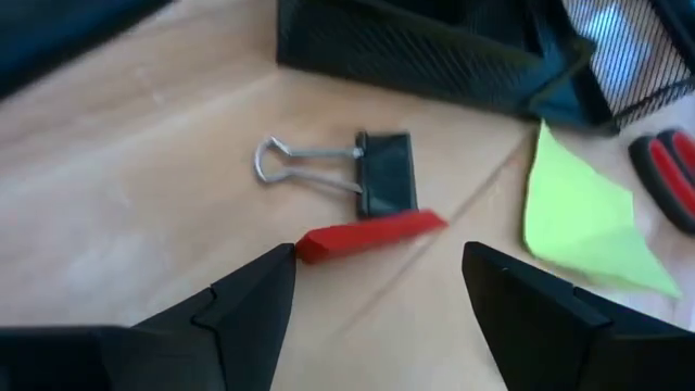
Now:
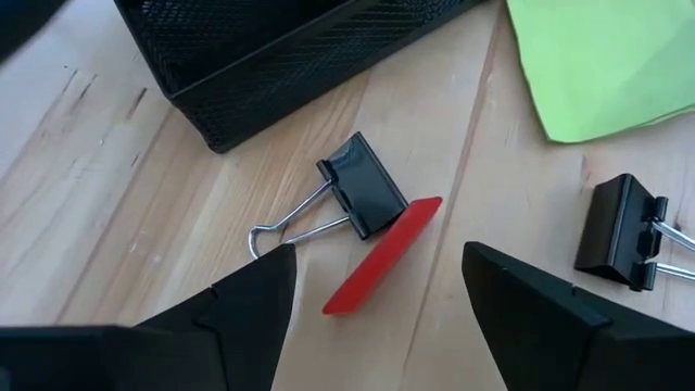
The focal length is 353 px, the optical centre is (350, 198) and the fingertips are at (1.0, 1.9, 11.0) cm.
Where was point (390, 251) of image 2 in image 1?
[379, 235]
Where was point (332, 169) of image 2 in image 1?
[368, 145]
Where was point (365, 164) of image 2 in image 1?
[398, 160]
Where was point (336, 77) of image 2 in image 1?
[406, 83]
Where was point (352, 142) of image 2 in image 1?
[395, 138]
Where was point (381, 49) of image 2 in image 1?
[448, 90]
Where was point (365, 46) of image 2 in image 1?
[443, 79]
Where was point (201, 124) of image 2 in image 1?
[284, 29]
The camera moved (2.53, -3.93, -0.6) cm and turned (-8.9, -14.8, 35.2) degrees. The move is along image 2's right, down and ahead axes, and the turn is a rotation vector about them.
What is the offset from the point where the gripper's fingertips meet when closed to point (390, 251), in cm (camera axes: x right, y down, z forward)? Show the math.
Match in image 1: (379, 235)
Lens distortion: small
With the camera's turn undone = (379, 235) rotated by (8.9, 14.8, -35.2) degrees = (470, 130)
Parallax in y = 130 - 251 = -121 px
Pixels from centre = 130 - 198 = -68 px
Depth = (focal length × move down - pixels from centre × move ahead) / parallax = (353 × (-3.93) - (-68) × (-0.6)) / (-121) = (-1387.29 - 40.8) / (-121) = -1428.09 / (-121) = 11.8 cm
Right of the camera = (x - centre x) × depth / focal length = (390 - 350) × 11.8 / 353 = 1.3 cm
Down from the camera = (y - centre y) × depth / focal length = (251 - 198) × 11.8 / 353 = 1.8 cm
From the fingertips = (right, down, depth) - fingertips = (1.3, 1.8, 11.8) - (1.0, 1.9, 11.0) = (0.3, -0.1, 0.8) cm
Is that point where the fingertips would close? maybe
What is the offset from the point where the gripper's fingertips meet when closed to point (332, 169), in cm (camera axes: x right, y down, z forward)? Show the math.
Match in image 1: (368, 145)
Lens distortion: small
With the camera's turn undone = (368, 145) rotated by (8.9, 14.8, -35.2) degrees = (405, 58)
Parallax in y = 58 - 169 = -111 px
Pixels from centre = 58 - 198 = -140 px
Depth = (focal length × move down - pixels from centre × move ahead) / parallax = (353 × (-3.93) - (-140) × (-0.6)) / (-111) = (-1387.29 - 84) / (-111) = -1471.29 / (-111) = 13.3 cm
Right of the camera = (x - centre x) × depth / focal length = (332 - 350) × 13.3 / 353 = -0.7 cm
Down from the camera = (y - centre y) × depth / focal length = (169 - 198) × 13.3 / 353 = -1.1 cm
From the fingertips = (right, down, depth) - fingertips = (-0.7, -1.1, 13.3) - (1.0, 1.9, 11.0) = (-1.7, -3.0, 2.3) cm
Is that point where the fingertips would close? no
